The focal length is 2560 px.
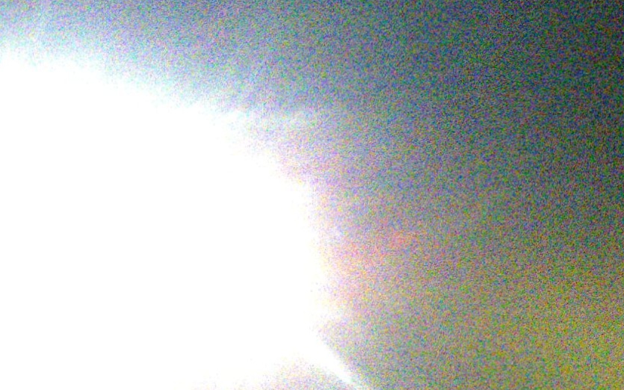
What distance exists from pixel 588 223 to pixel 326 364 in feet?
24.2

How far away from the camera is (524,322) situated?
2708cm

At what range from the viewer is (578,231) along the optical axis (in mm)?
33484

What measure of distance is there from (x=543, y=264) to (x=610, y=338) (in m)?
9.51

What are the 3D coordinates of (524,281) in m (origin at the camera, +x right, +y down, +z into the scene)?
(2.54, 1.03, 30.81)

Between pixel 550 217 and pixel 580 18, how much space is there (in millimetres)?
5107

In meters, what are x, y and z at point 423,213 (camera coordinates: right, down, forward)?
(2.67, 0.44, 61.48)

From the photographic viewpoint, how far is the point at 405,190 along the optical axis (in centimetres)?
6232

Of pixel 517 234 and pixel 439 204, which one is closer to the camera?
pixel 517 234

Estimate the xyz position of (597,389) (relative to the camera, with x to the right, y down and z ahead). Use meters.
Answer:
(2.25, 1.53, 20.35)

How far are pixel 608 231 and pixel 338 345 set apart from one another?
17.2ft

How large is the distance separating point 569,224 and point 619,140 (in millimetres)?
2524

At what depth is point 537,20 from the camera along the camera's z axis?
158 feet

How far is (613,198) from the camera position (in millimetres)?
35061

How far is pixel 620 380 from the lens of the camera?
64.8 feet

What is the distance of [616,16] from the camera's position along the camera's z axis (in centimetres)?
3868

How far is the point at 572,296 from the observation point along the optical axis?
1065 inches

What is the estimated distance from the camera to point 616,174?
37.6 meters

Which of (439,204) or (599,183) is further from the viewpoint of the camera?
(439,204)

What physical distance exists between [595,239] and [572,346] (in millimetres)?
8081
